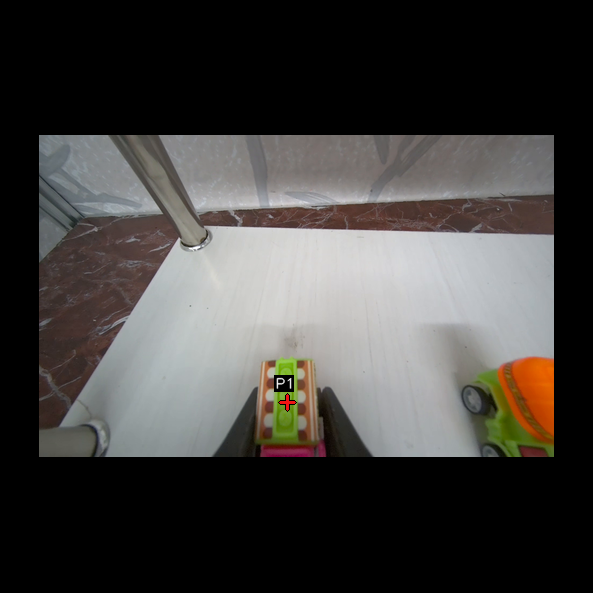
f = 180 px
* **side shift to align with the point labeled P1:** left: 0.1 inches
